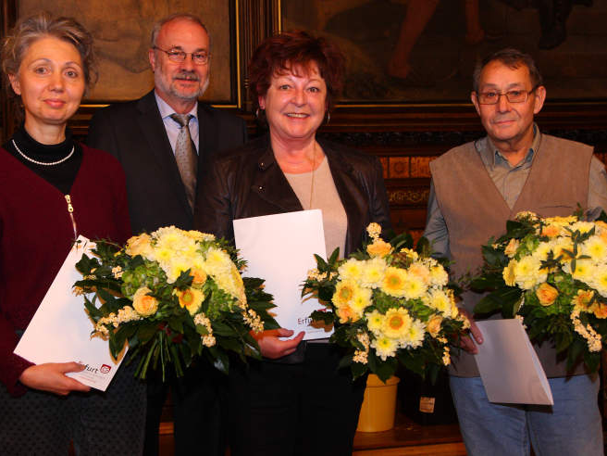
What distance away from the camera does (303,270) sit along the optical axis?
2141 mm

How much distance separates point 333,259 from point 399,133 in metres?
3.44

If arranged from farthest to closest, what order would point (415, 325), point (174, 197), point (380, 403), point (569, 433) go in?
point (380, 403)
point (174, 197)
point (569, 433)
point (415, 325)

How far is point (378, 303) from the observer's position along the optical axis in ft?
6.15

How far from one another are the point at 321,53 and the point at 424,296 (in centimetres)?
90

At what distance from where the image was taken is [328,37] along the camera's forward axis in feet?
16.7

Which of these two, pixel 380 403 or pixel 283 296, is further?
pixel 380 403

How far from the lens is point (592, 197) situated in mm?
2351

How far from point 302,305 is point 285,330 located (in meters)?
0.10

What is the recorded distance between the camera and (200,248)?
6.11 feet

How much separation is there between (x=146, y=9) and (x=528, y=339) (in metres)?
3.72

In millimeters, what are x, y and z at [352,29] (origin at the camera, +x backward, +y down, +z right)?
(-5143, -1497, 366)

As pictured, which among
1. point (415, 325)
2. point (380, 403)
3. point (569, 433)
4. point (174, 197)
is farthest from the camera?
point (380, 403)

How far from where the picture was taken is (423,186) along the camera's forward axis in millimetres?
5395

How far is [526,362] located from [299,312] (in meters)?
0.70

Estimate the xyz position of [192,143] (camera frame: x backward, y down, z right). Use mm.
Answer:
(-2824, -350, -457)

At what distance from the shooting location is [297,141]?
7.73ft

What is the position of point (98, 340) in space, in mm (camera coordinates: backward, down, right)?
(-2008, 331, -603)

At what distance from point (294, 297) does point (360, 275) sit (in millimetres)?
330

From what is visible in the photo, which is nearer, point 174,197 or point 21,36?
point 21,36

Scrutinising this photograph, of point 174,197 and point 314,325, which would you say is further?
point 174,197

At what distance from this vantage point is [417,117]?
5258 mm

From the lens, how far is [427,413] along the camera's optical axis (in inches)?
176
